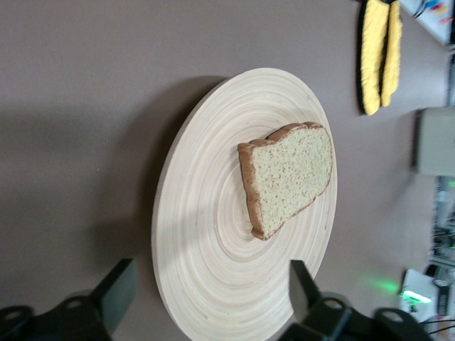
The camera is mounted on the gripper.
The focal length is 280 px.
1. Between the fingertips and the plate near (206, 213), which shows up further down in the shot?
The fingertips are further down in the shot.
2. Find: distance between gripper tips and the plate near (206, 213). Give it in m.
0.108 meters.
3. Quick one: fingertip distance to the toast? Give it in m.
0.195 meters from the fingertips.
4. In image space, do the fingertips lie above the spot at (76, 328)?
Yes.
